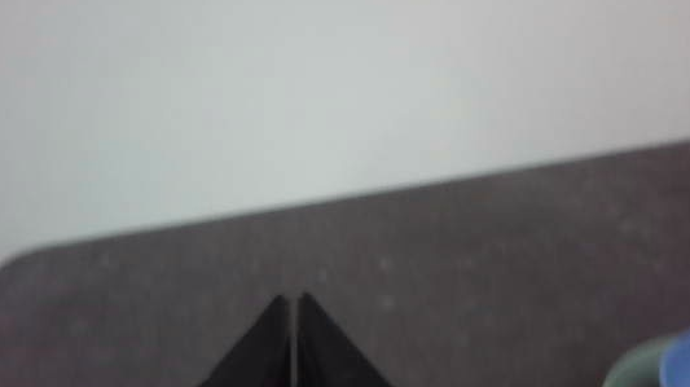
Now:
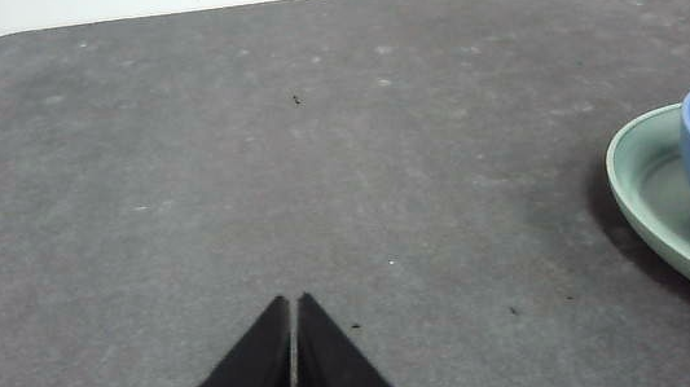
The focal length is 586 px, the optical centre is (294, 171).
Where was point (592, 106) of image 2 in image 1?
[584, 333]
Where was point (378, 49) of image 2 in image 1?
[380, 264]
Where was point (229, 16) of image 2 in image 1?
[240, 225]
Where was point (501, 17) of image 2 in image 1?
[491, 226]
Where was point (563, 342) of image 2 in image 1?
out of view
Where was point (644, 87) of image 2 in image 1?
[630, 309]
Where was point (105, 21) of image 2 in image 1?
[125, 232]
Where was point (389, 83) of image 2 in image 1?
[392, 304]
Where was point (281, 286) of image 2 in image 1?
out of view
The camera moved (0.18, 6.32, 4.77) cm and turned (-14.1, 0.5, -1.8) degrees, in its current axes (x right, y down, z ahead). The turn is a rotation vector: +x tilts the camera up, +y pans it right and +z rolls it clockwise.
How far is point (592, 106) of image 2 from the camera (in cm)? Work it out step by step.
Same point in image 1: (584, 333)
Lens distortion: small
With the camera's turn undone = (584, 333) rotated by (14.1, -0.5, 1.8) degrees = (564, 193)
Shift in y = 193 - 106 = 87 px
Pixels from centre = 193 - 171 = 22 px
Depth = (focal length * move down - pixels from centre * move ahead) / shift = (586 * 6.32 - 22 * 4.77) / 87 = (3703.52 - 104.94) / 87 = 3598.58 / 87 = 41.4 cm
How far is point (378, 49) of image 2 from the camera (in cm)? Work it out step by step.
Same point in image 1: (380, 264)
Lens distortion: small
With the camera's turn undone = (380, 264) rotated by (14.1, -0.5, 1.8) degrees = (373, 121)
Shift in y = 121 - 49 = 72 px
Pixels from centre = 121 - 171 = -50 px
Depth = (focal length * move down - pixels from centre * move ahead) / shift = (586 * 6.32 - (-50) * 4.77) / 72 = (3703.52 - (-238.5)) / 72 = 3942.02 / 72 = 54.8 cm
